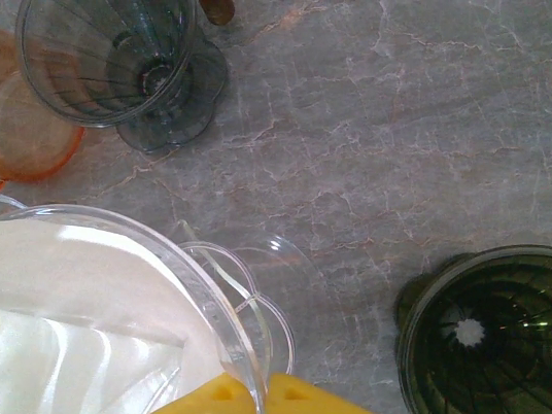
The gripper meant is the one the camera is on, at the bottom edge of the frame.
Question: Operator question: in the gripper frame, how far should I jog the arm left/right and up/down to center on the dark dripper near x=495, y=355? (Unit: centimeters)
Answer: right by 13.9 centimeters / down by 9.3 centimeters

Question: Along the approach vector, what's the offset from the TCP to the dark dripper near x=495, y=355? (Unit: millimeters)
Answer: roughly 118 millimeters

